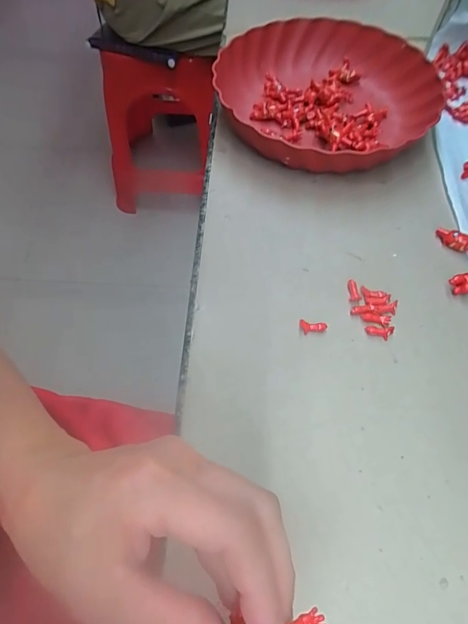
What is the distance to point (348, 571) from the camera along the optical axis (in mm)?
243

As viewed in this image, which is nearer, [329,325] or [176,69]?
[329,325]

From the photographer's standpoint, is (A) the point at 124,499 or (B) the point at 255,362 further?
(B) the point at 255,362

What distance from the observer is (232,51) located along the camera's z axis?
0.450m

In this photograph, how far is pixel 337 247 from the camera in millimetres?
364

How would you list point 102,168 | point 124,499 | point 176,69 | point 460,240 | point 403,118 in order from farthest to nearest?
point 102,168, point 176,69, point 403,118, point 460,240, point 124,499

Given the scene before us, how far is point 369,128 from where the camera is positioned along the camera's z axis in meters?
0.432

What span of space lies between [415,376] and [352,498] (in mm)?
106

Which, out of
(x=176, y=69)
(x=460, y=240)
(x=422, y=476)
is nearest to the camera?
(x=422, y=476)

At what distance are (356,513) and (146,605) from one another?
0.532 ft

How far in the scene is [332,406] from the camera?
298mm

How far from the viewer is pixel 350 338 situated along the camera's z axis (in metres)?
0.322

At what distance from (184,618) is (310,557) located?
0.405ft

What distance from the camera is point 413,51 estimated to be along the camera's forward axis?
44.0 centimetres

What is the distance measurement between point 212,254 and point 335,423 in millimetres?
180

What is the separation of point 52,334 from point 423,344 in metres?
1.234

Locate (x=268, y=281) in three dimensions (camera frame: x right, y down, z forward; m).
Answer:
(0.031, -0.028, 0.352)

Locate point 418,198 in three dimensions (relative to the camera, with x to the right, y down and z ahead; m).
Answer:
(0.187, -0.115, 0.400)

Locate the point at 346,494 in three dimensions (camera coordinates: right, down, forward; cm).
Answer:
(7.6, 12.4, 26.7)

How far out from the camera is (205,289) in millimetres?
345

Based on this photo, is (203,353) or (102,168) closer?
(203,353)

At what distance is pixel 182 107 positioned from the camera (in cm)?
133.1

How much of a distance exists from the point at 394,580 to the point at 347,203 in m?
0.313
